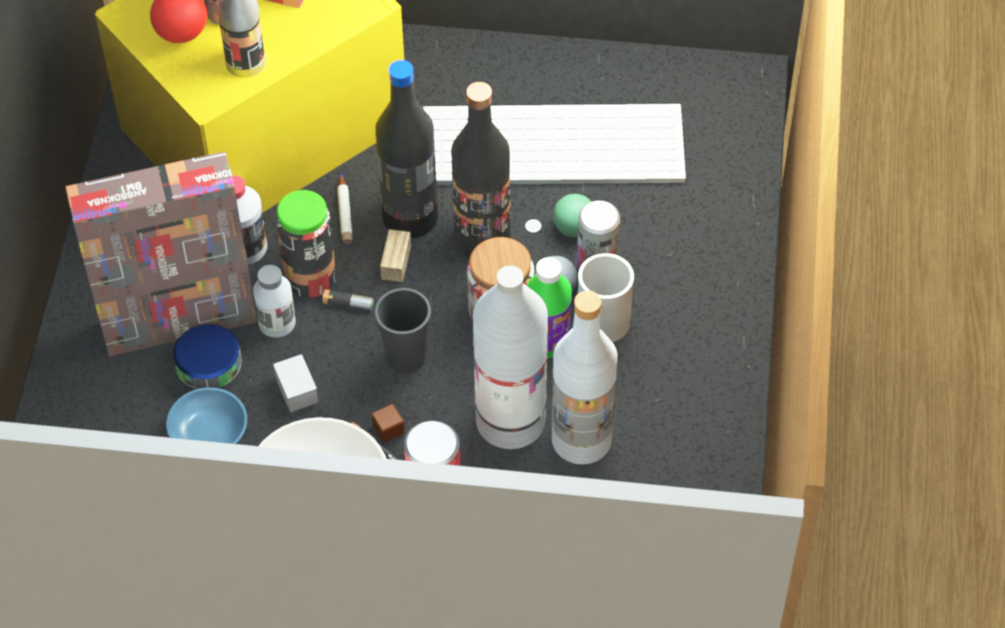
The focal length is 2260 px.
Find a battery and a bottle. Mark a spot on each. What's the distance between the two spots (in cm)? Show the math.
Battery: pixel (348, 300), depth ≈ 295.8 cm
Bottle: pixel (406, 158), depth ≈ 289.4 cm
Offset across the image ≈ 19.8 cm
Depth offset = 295.8 − 289.4 = 6.4 cm
Total distance = √(offset across the image² + depth offset²) = √(19.8² + 6.4²) = 20.8 cm
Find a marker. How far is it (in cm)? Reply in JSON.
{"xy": [345, 212], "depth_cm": 304.4}
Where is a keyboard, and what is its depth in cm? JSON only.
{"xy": [576, 143], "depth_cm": 310.6}
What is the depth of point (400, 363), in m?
2.89
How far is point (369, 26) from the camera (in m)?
2.94
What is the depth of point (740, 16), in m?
3.16
